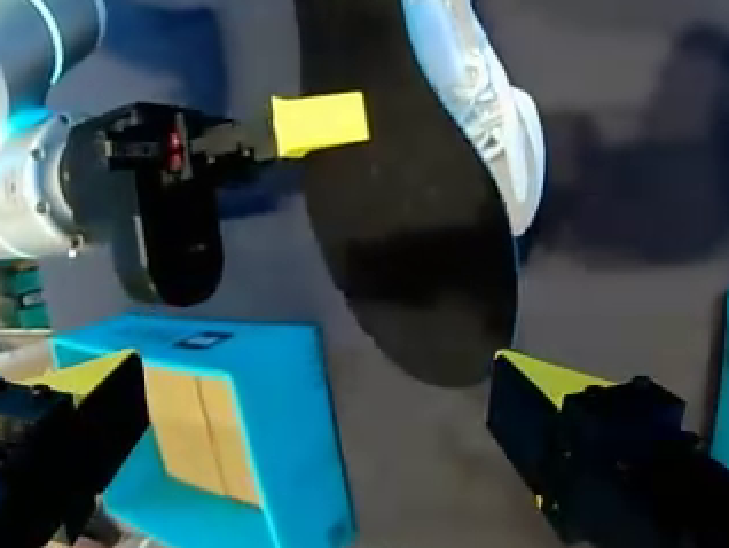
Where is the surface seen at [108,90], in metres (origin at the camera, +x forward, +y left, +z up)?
(0.611, 0.381, 0.261)

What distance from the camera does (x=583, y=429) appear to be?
73mm

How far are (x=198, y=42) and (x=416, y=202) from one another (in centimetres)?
45.3

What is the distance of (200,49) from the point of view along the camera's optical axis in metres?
0.51

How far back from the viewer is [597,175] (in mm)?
363

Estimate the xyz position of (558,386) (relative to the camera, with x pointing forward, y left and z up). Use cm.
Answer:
(8.9, -3.8, -2.3)

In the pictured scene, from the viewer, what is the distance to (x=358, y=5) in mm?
197

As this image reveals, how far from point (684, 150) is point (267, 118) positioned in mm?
330

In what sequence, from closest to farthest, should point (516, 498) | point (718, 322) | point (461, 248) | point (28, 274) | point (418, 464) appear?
point (461, 248), point (718, 322), point (516, 498), point (418, 464), point (28, 274)

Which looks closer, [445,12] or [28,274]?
[445,12]

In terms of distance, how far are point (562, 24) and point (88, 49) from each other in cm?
41.1

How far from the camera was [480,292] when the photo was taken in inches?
8.10

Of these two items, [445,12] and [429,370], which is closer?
[429,370]

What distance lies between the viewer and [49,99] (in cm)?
69.9

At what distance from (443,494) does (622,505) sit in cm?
49.8

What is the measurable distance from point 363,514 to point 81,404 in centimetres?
56.3

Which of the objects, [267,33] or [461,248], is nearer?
[461,248]

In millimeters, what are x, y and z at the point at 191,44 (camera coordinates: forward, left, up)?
(519, 212, 277)

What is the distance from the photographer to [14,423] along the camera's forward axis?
0.06 meters

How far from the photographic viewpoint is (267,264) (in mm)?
538

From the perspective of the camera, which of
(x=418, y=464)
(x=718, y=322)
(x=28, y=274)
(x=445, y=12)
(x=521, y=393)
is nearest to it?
(x=521, y=393)

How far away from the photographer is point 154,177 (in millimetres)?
227

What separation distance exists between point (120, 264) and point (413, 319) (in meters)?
0.15
